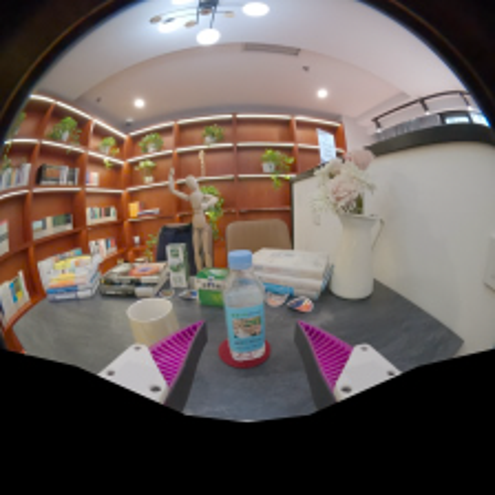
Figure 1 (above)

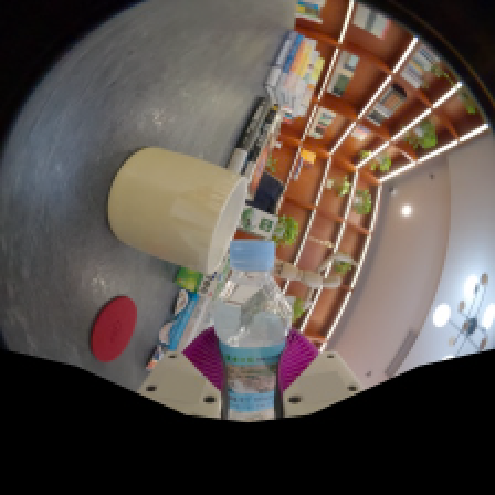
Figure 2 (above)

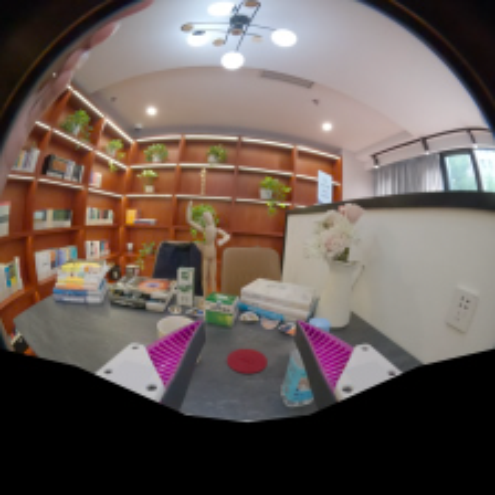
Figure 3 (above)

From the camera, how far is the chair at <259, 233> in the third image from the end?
About 1.16 metres.
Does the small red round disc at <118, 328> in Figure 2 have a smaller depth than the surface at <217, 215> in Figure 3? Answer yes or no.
Yes.
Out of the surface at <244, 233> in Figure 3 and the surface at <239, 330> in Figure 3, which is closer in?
The surface at <239, 330> in Figure 3.
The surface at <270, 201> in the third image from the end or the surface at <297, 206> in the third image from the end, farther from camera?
The surface at <270, 201> in the third image from the end.
